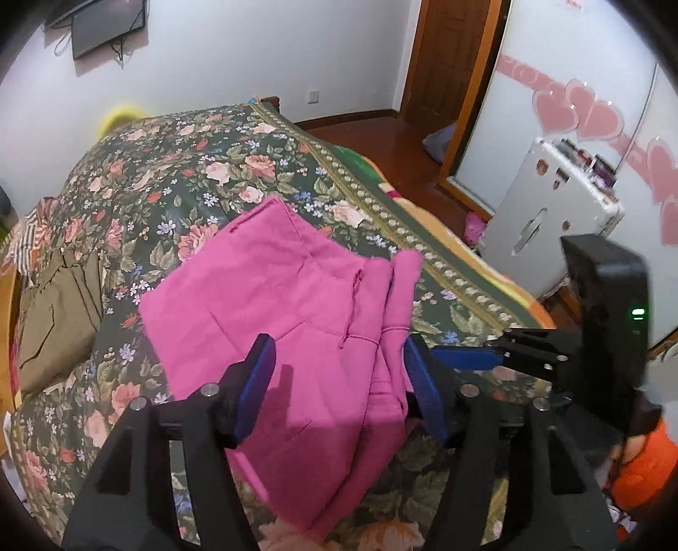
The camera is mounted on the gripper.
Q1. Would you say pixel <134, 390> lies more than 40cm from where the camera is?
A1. No

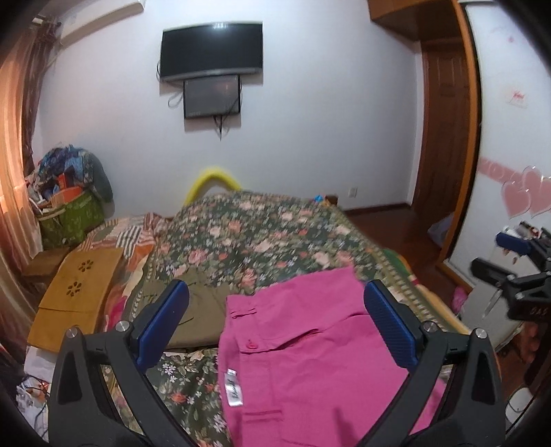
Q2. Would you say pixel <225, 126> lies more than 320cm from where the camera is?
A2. No

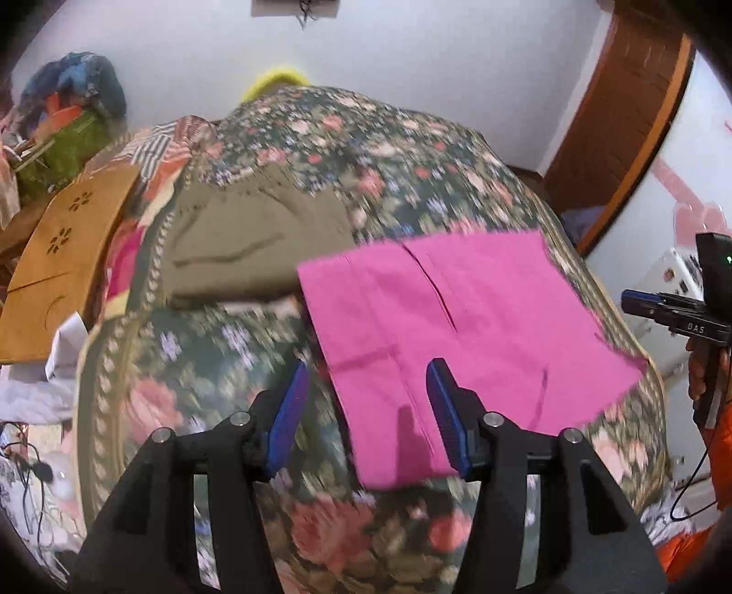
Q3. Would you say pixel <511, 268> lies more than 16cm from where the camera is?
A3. Yes

